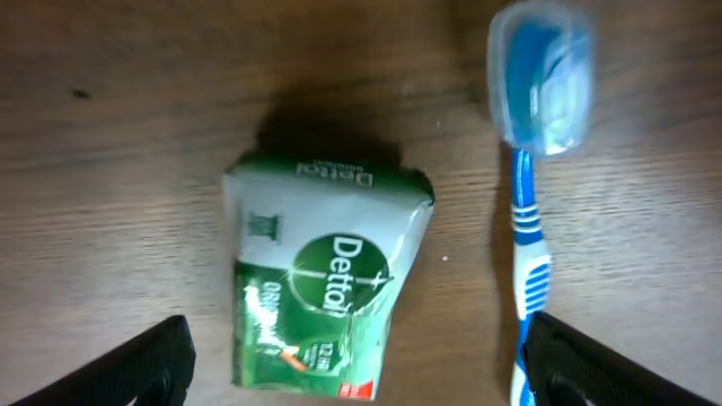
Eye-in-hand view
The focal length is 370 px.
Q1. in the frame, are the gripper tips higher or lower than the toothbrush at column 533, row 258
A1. In the frame, the gripper tips appear lower than the toothbrush at column 533, row 258.

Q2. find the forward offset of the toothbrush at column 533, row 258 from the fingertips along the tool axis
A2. It's 3 cm.

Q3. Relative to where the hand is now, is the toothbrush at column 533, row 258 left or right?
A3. right

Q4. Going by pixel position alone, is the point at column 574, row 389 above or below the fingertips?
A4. In the photo, the point at column 574, row 389 is below the fingertips.

